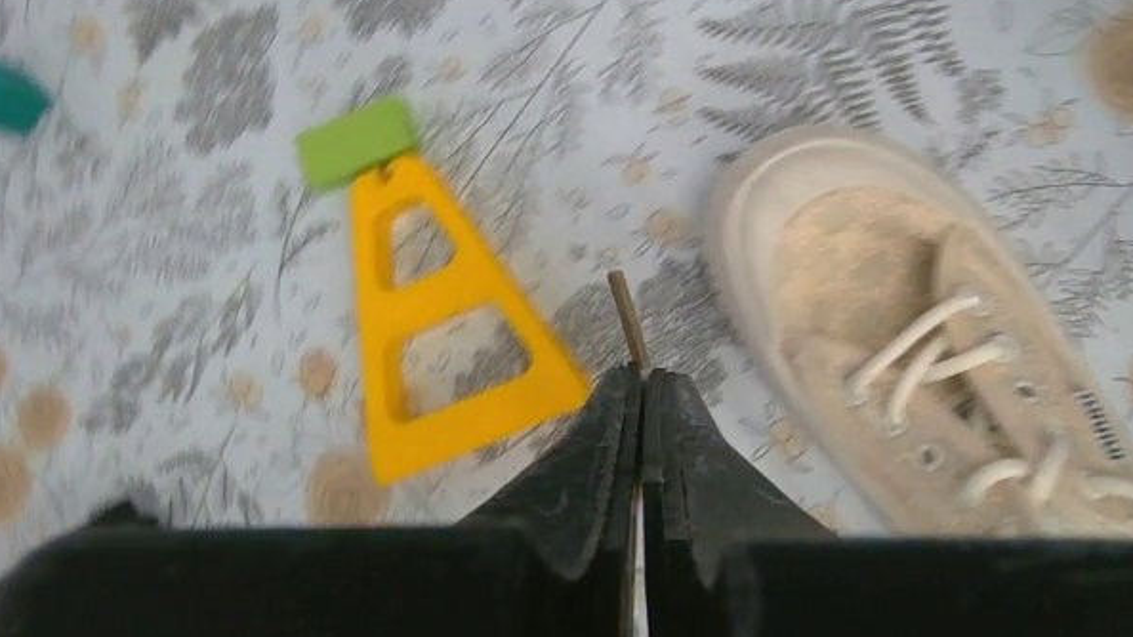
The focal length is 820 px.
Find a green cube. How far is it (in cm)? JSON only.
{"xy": [367, 136], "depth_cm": 34.8}
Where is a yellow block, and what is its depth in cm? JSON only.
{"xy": [401, 311], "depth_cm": 33.7}
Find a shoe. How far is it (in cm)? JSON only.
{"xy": [916, 359], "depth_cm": 25.9}
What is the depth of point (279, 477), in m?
0.358
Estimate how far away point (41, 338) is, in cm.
38.5
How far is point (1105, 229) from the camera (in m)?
0.307
